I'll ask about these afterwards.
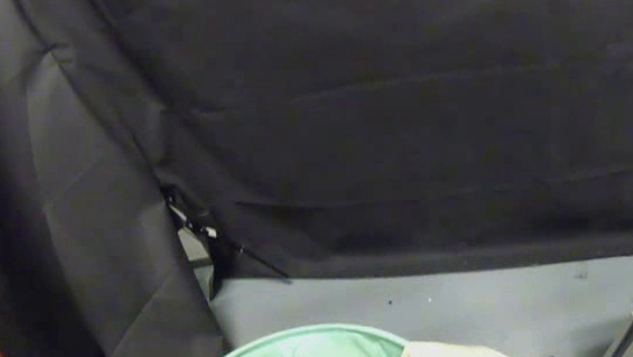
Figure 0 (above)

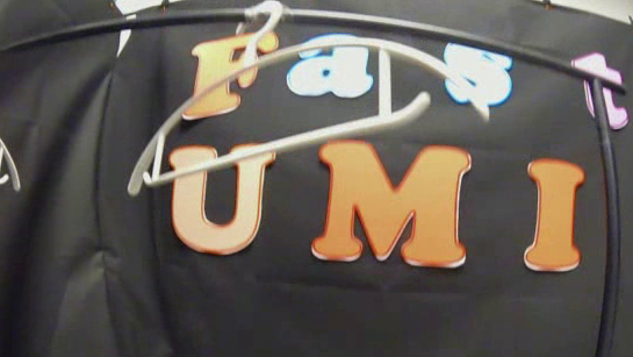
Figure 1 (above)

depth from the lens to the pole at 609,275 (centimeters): 32.4
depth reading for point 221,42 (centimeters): 117.2
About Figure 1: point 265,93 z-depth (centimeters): 111.2
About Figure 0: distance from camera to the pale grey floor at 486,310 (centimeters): 80.8
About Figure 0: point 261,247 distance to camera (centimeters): 112.3
